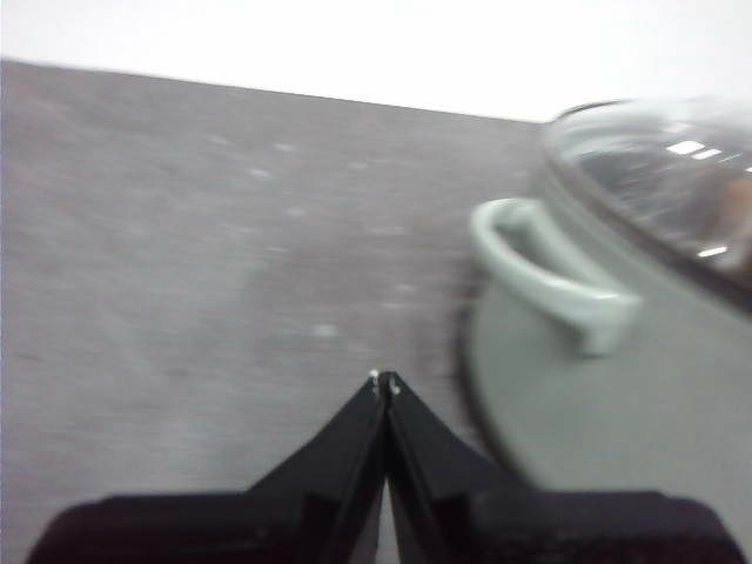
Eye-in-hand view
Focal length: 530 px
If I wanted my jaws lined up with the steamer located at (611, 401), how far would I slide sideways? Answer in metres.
right 0.080 m
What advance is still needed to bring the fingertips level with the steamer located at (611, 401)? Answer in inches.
around 1.9 in
